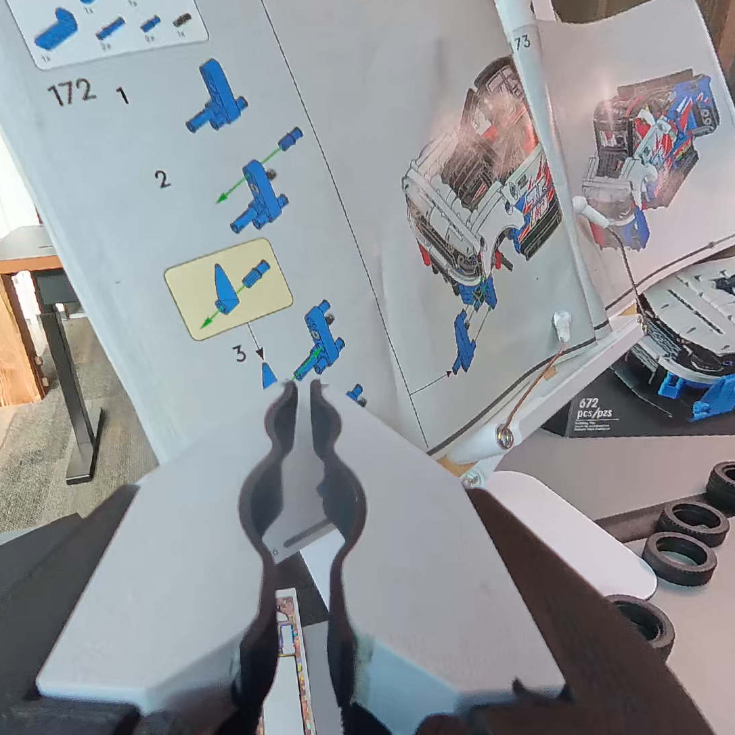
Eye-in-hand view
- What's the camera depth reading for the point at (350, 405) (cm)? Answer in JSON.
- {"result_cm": 12}
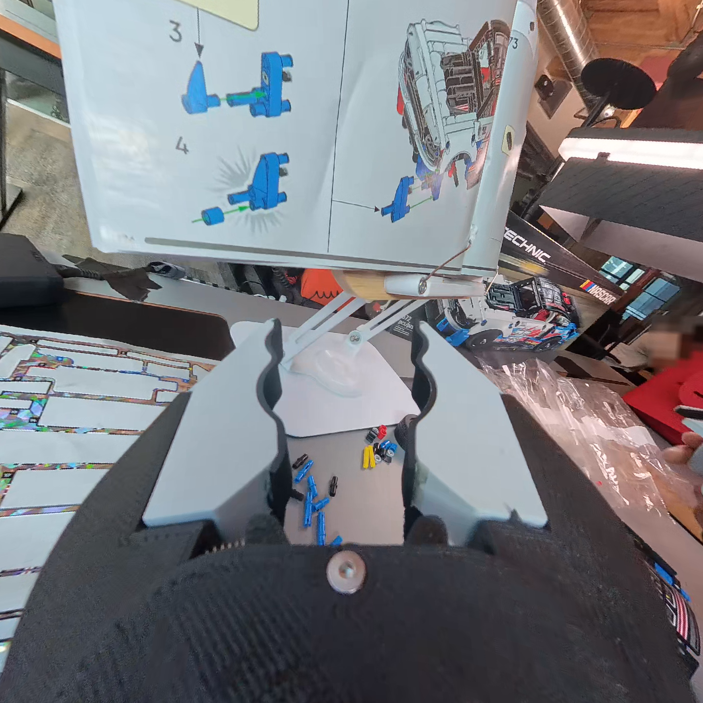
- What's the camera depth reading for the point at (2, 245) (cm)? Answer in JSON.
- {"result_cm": 25}
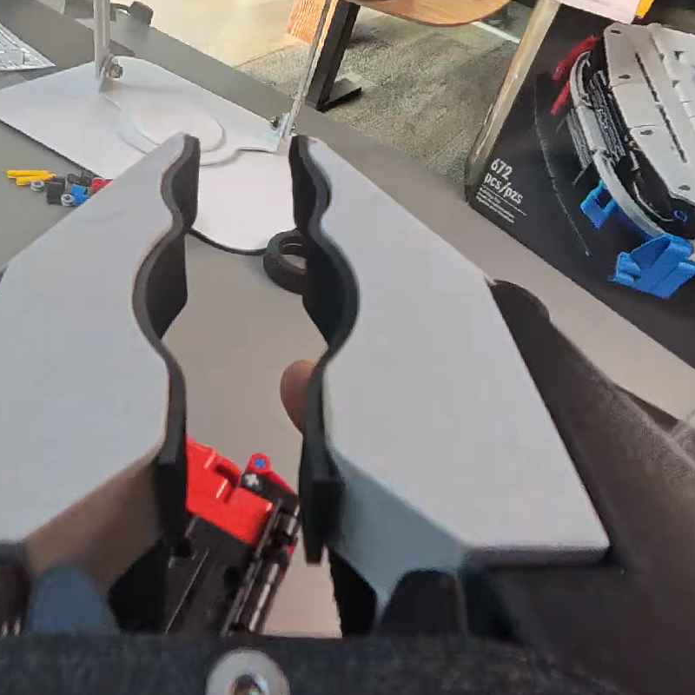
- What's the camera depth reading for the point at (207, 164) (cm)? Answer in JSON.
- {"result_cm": 44}
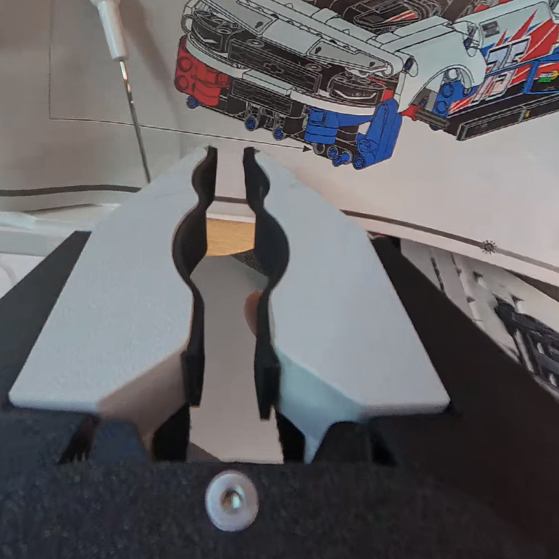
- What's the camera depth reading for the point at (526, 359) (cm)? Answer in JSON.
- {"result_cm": 25}
